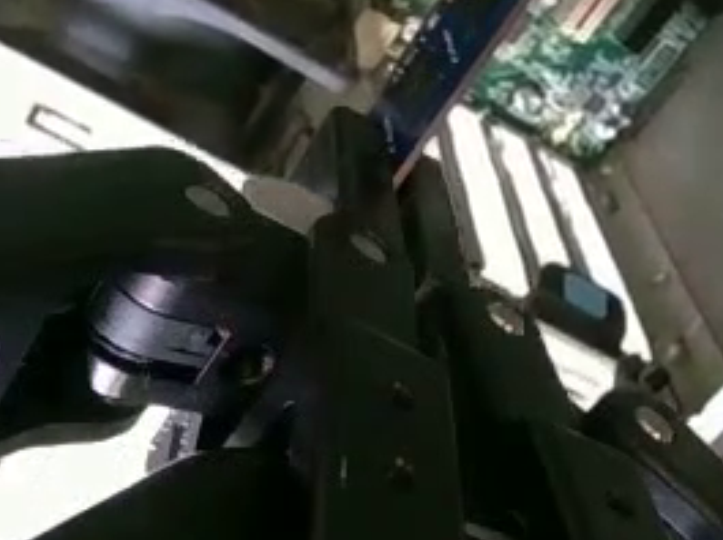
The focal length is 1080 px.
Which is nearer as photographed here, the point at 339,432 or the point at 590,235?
the point at 339,432

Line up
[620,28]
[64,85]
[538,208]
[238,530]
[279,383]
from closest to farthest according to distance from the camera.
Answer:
[238,530] < [279,383] < [64,85] < [538,208] < [620,28]

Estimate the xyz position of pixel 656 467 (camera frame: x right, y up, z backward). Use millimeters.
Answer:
(30, -20, -112)

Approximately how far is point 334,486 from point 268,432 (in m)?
0.023

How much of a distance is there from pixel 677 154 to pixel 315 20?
161 millimetres

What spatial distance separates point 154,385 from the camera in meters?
0.108

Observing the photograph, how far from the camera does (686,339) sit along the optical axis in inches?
11.39

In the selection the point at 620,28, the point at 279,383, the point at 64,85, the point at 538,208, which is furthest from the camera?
the point at 620,28

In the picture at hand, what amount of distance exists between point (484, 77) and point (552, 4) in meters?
0.034

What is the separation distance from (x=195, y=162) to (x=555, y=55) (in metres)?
0.254

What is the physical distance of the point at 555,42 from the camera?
347mm

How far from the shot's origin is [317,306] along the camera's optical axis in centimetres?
10.3

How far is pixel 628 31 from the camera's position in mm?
339

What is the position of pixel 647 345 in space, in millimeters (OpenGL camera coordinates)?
(76, -20, -290)

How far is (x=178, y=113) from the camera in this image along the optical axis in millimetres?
195

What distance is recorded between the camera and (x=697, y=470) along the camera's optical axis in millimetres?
114

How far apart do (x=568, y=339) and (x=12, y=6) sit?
12.5 centimetres

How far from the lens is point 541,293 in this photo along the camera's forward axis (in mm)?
238

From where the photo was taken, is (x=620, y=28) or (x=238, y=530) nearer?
(x=238, y=530)

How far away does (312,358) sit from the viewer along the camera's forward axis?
0.095m

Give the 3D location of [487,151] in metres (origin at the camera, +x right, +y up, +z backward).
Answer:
(0.039, 0.037, -0.334)

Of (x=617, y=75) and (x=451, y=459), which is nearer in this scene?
(x=451, y=459)
